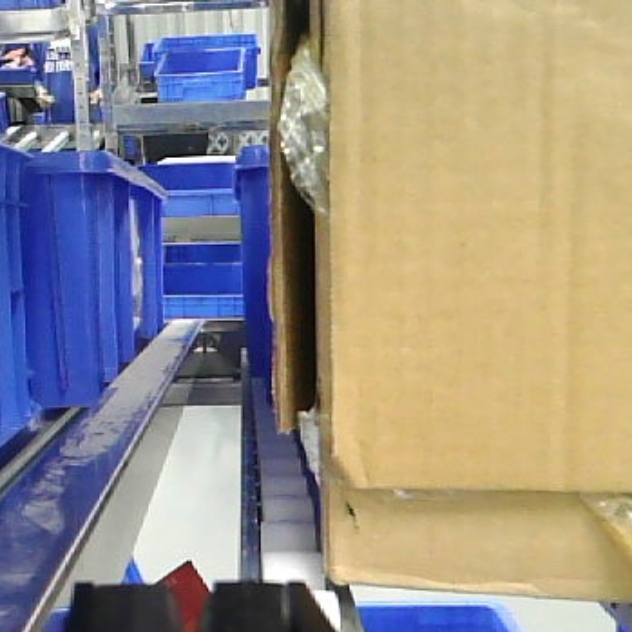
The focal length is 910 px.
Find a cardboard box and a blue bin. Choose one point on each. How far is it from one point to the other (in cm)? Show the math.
Cardboard box: pixel (524, 325), depth ≈ 27.2 cm
Blue bin: pixel (93, 279), depth ≈ 60.7 cm
Gap in the image plane ≈ 17.3 cm
Depth gap = 60.7 - 27.2 = 33.5 cm
Straight-line distance = √(gap in the image plane² + depth gap²) = √(17.3² + 33.5²) = 37.7 cm
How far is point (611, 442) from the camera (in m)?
0.279
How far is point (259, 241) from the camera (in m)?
0.628
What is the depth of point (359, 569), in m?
0.312
